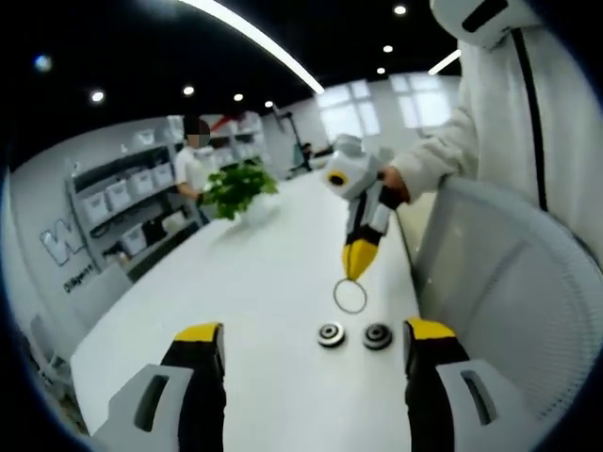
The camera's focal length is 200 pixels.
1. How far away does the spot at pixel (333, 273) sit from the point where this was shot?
The spot at pixel (333, 273) sits 42.4 cm from the camera.
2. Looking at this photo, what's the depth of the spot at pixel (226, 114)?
Relative to the camera, the spot at pixel (226, 114) sits at a depth of 362.7 cm.
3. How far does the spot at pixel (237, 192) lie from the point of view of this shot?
The spot at pixel (237, 192) is at a depth of 81.8 cm.
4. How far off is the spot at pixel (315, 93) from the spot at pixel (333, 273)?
Measured in 3D, the distance from the spot at pixel (333, 273) to the spot at pixel (315, 93) is 558.9 cm.
